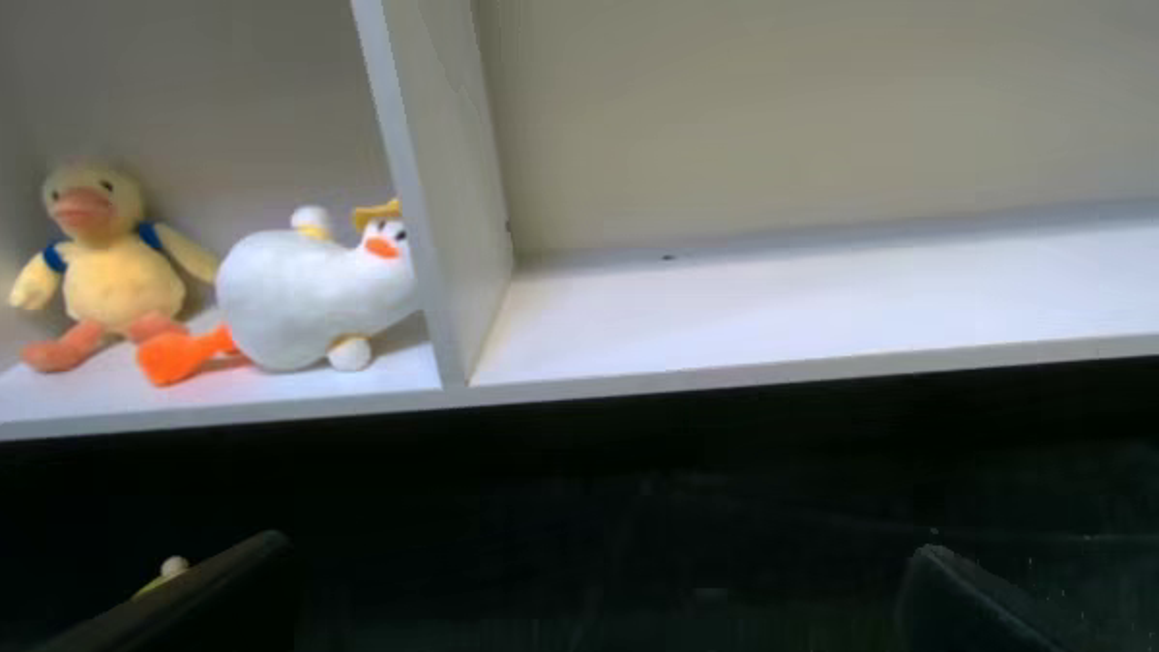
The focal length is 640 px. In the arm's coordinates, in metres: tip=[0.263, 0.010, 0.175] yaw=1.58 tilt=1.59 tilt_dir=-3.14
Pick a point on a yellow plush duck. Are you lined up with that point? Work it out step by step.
Yellow plush duck: pixel (103, 252)
Where the gripper would land, going straight down: below the picture
Offset right in the picture: about -0.325 m
Offset up in the picture: about 0.305 m
Picture right, in the arm's axes = (cos(yaw), sin(yaw)) = (cos(1.58), sin(1.58)) = (-0.009, 1.000)
Picture up, in the arm's axes = (-sin(yaw), cos(yaw)) = (-1.000, -0.009)
Move = offset right * picture right + offset up * picture up = -0.325 * (-0.009, 1.000) + 0.305 * (-1.000, -0.009) = (-0.302, -0.328) m
Target = tip + move = (0.263, 0.010) + (-0.302, -0.328) = (-0.039, -0.318) m
Distance to move = sqrt((-0.302)^2 + (-0.328)^2) = 0.446 m
Lined up (within 0.02 m)? 0.446 >= 0.02, so no
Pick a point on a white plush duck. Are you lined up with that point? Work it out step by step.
White plush duck: pixel (304, 291)
Where the gripper would land, going straight down: below the picture
Offset right in the picture: about -0.163 m
Offset up in the picture: about 0.231 m
Picture right, in the arm's axes = (cos(yaw), sin(yaw)) = (cos(1.58), sin(1.58)) = (-0.009, 1.000)
Picture up, in the arm's axes = (-sin(yaw), cos(yaw)) = (-1.000, -0.009)
Move = offset right * picture right + offset up * picture up = -0.163 * (-0.009, 1.000) + 0.231 * (-1.000, -0.009) = (-0.230, -0.165) m
Target = tip + move = (0.263, 0.010) + (-0.230, -0.165) = (0.033, -0.155) m
Distance to move = sqrt((-0.230)^2 + (-0.165)^2) = 0.283 m
Lined up (within 0.02 m)? 0.283 >= 0.02, so no
